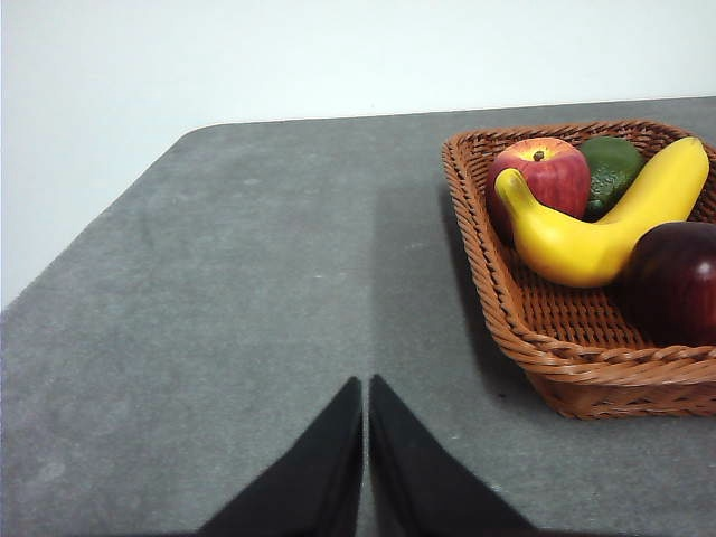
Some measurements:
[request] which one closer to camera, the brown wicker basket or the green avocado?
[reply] brown wicker basket
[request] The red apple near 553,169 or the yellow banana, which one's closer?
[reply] yellow banana
